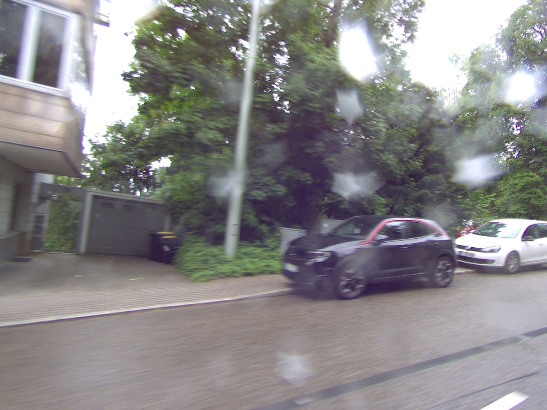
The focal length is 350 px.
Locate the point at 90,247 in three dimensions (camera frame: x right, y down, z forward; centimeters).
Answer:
(-677, 153, 1350)

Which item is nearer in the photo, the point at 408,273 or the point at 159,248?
the point at 408,273

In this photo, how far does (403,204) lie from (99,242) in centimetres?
1157

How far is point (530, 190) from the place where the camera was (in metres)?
33.2

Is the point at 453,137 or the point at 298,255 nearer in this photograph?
the point at 298,255

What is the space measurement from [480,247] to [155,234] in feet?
36.4

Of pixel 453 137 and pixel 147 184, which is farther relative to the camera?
pixel 147 184

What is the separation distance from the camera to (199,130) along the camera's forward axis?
8.74m

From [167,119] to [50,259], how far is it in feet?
19.7

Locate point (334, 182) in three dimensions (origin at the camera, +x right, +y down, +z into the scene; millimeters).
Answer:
(1761, -617, 10076)

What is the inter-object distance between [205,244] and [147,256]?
18.4ft

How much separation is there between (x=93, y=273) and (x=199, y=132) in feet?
14.5

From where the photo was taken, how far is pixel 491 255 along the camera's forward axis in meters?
9.54

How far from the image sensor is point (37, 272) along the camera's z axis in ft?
29.3

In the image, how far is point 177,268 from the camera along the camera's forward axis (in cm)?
1015

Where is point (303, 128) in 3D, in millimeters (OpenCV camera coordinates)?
(839, -2012, 9646)

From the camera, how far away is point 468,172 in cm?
1269

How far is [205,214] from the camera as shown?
10563mm

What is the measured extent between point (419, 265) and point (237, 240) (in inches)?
192

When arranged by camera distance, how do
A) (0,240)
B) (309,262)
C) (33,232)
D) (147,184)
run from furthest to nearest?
(147,184) → (33,232) → (0,240) → (309,262)

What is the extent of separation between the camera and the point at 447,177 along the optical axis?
12305mm

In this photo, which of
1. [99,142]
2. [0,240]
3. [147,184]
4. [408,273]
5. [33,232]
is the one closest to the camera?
[408,273]

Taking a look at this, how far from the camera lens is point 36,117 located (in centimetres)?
698
